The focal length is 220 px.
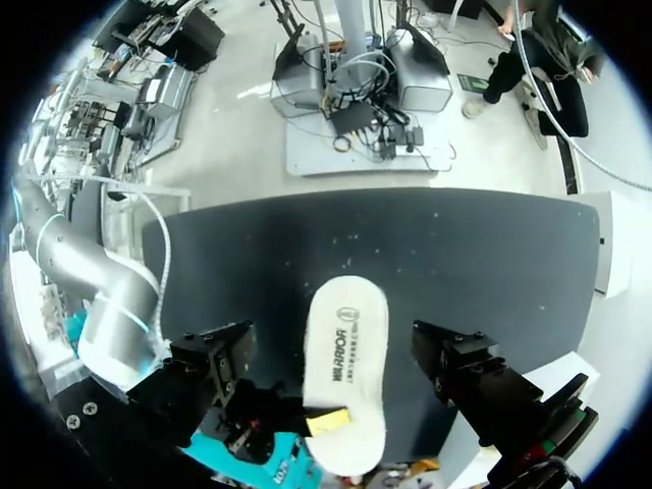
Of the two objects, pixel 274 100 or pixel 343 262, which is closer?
pixel 343 262

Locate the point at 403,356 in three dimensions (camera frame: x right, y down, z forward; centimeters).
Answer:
(11.5, 17.5, 32.1)

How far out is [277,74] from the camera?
66.0 cm

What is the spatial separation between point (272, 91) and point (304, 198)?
0.762 meters

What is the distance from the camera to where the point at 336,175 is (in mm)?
1010

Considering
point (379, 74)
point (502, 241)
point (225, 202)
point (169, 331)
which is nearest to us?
point (502, 241)

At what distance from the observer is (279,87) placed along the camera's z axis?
0.697m

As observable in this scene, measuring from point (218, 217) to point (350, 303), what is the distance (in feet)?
1.006

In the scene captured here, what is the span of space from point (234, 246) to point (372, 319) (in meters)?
0.282

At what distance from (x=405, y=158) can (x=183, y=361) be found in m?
1.008

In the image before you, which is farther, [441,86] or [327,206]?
[441,86]

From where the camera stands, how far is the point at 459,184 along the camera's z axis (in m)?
0.902

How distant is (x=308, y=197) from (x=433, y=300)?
24.8cm

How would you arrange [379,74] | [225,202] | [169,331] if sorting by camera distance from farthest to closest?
1. [225,202]
2. [379,74]
3. [169,331]

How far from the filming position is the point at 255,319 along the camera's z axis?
1.177ft

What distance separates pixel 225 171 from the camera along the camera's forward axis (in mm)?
1123

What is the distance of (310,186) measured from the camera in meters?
1.041

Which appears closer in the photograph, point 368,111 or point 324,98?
point 324,98

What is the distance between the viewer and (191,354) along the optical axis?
0.199ft

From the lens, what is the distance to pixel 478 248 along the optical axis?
11.02 inches

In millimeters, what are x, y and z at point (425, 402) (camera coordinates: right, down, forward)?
(179, 301, 326)

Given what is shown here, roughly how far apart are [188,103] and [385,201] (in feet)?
6.212

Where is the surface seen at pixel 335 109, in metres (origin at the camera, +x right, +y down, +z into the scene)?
(0.000, -0.674, 0.852)
